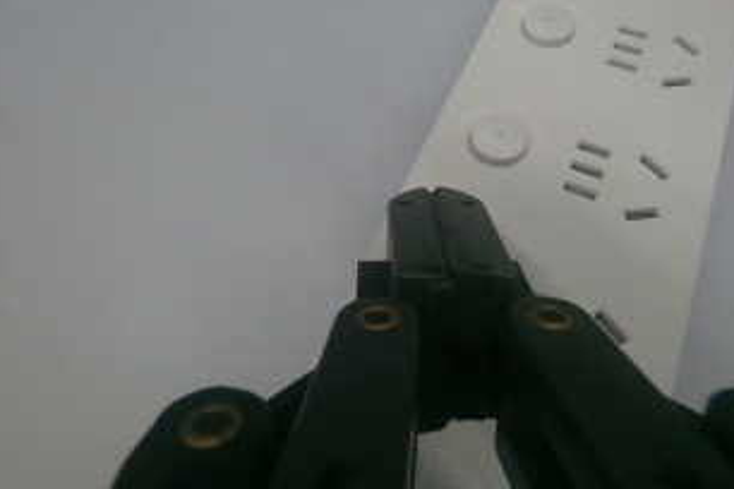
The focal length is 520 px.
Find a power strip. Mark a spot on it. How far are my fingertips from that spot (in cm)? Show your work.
Where the fingertips would meet: at (414, 241), depth ~ 11.2 cm
Power strip: at (581, 130), depth ~ 12.5 cm
Forward = object depth - fingertip depth = 12.5 - 11.2 = 1.3 cm
Right of the fingertips ~ 4.1 cm
Down from the fingertips ~ -2.6 cm
Total distance = sqrt(forward**2 + right**2 + down**2) = sqrt(1.3**2 + 4.1**2 + (-2.6)**2) = 5.0 cm
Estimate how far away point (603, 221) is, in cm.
11.3
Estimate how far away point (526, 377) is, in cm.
6.5
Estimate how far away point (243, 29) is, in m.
0.194
